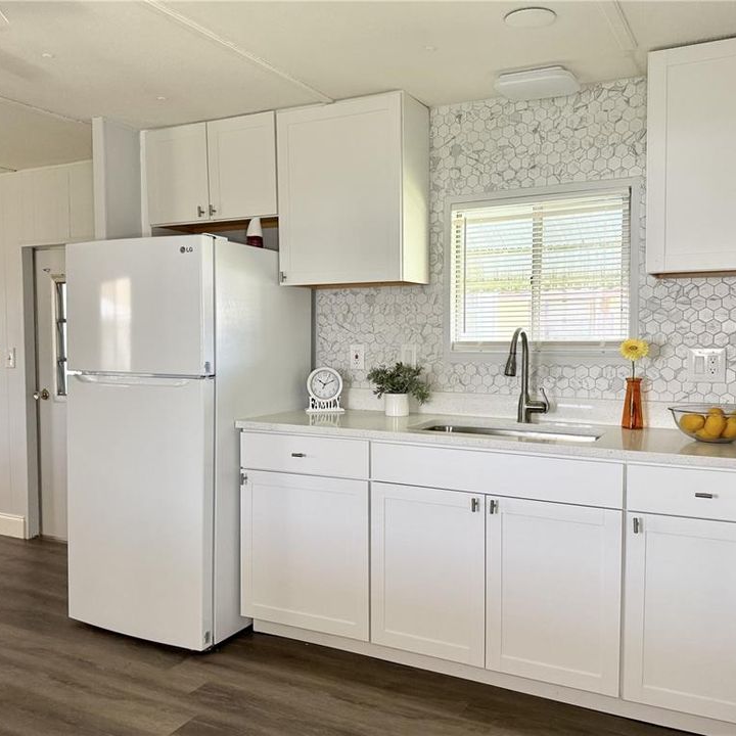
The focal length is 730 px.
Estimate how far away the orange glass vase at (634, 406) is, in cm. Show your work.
Opposite edges: (632, 377), (632, 430)
Physical span ~ 20.8 cm
Apparent span = 430 - 377 = 53 px
Depth = focal length * physical span / apparent span = 730 * 20.8 / 53 = 286.5 cm
